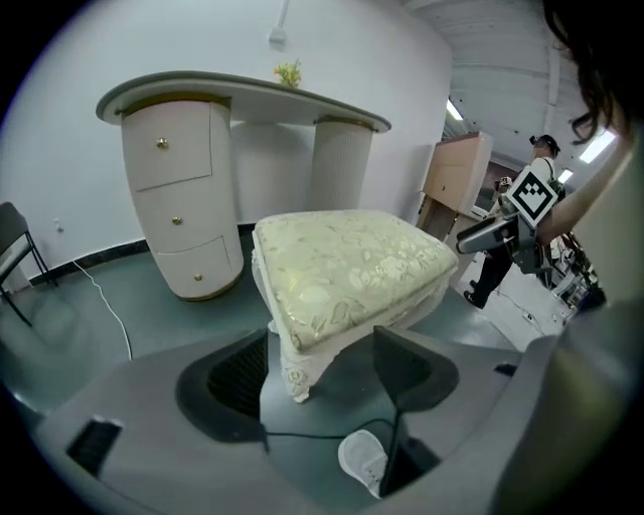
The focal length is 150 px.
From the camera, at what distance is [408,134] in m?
1.122

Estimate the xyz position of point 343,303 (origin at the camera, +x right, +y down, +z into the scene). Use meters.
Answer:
(0.016, 0.039, 0.121)

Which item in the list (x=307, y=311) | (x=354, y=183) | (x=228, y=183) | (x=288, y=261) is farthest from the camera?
(x=354, y=183)

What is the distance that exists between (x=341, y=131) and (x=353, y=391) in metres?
0.956

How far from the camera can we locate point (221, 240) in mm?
516

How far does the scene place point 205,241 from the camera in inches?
18.03

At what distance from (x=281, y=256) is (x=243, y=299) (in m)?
0.556

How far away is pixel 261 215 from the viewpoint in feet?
3.367

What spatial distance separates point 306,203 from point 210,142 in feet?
2.719

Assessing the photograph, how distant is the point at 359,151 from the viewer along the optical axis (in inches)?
23.51

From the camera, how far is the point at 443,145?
1.084 m

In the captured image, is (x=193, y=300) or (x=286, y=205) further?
(x=286, y=205)

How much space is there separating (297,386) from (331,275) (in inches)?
5.07

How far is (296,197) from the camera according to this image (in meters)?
1.071

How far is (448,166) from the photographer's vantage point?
100.4 centimetres

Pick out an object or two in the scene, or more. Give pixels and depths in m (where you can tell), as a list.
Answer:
- stool [347,267]: 0.157 m
- black cable [321,437]
- wooden cabinet [453,182]: 0.923 m
- white dressing table [236,96]
- drawer pedestal [182,196]

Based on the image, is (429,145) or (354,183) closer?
(354,183)

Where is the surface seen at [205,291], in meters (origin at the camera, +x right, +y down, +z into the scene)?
(-0.495, 0.149, 0.536)
